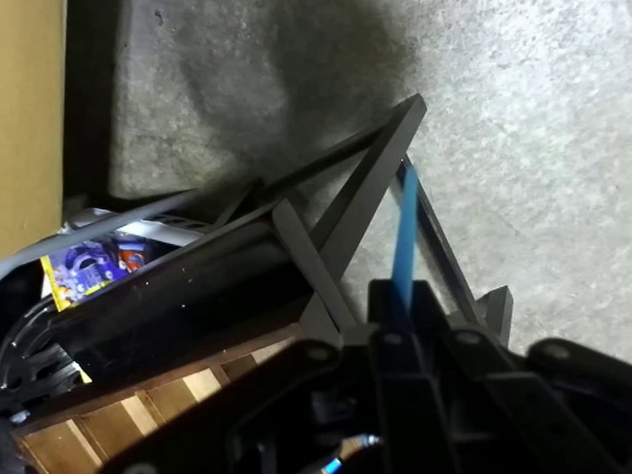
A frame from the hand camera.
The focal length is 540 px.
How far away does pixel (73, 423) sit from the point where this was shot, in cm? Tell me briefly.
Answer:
In camera coordinates, pixel (73, 423) has a depth of 46.4 cm.
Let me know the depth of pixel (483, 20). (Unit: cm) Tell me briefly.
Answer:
Pixel (483, 20) sits 91.8 cm from the camera.
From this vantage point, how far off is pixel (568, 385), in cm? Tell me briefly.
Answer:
The range from the camera to pixel (568, 385) is 11.4 cm.
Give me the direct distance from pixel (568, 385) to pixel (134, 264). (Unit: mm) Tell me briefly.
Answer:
The distance of pixel (568, 385) from pixel (134, 264) is about 949 mm.
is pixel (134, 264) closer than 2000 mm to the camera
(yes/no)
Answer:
Yes.
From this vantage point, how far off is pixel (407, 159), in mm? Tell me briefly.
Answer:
Pixel (407, 159) appears at a camera distance of 934 mm.
